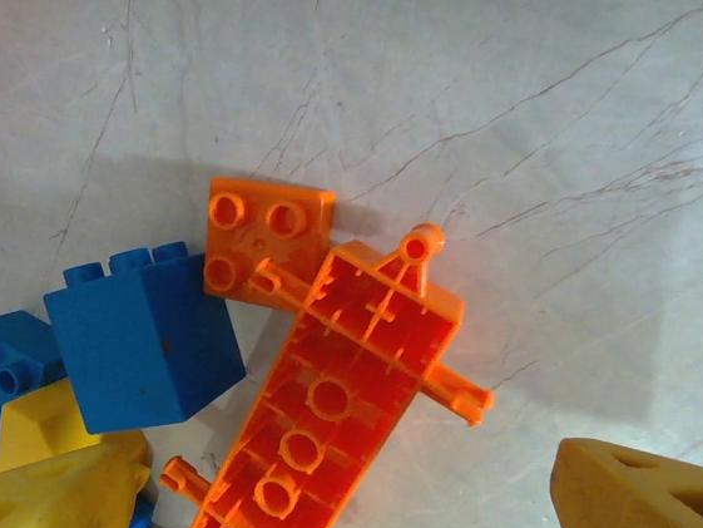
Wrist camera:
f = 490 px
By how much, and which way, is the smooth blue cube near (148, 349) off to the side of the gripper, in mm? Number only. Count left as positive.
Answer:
46
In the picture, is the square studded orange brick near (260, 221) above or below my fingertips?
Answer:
above
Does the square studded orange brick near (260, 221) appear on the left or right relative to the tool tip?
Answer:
left
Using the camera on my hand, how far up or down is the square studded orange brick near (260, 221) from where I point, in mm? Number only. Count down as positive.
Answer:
-32
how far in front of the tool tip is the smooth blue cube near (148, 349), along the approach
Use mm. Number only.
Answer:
30
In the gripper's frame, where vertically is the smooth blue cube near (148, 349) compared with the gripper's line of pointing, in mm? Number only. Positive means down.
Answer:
-7
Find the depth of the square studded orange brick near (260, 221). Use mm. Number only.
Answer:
123
